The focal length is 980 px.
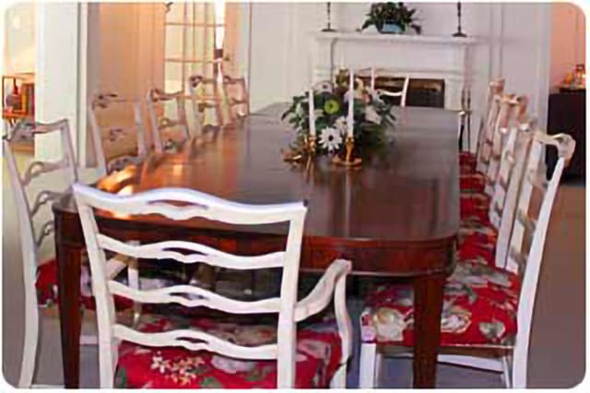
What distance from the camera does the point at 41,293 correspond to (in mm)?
2865

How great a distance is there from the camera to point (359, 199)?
2621mm

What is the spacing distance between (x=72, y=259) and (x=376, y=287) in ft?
2.80

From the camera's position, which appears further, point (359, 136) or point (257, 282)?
point (359, 136)

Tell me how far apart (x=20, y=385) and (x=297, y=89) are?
18.4 feet

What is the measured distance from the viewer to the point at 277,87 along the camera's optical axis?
830cm

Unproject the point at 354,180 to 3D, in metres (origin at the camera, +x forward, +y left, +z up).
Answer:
(2.96, -0.18, 0.05)

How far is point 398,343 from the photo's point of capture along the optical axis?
8.33 feet

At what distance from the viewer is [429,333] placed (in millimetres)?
2264

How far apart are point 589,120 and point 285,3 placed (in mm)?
5538

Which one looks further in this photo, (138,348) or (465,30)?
(465,30)

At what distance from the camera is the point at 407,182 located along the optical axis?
2941 millimetres

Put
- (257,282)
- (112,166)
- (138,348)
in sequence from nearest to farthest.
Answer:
(138,348), (257,282), (112,166)

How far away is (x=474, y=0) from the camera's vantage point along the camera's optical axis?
7.92m

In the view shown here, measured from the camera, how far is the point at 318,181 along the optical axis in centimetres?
293

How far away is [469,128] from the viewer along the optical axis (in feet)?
26.5

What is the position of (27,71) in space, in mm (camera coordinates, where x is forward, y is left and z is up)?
(10195, 2786, 1300)

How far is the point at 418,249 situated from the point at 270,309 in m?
0.39

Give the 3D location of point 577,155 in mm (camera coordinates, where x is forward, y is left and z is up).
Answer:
(8172, -2356, 342)

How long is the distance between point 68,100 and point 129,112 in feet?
4.08

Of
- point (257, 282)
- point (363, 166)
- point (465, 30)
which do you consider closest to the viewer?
point (257, 282)

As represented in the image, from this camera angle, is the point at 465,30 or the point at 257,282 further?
the point at 465,30

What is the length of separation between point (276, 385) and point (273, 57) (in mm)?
6450
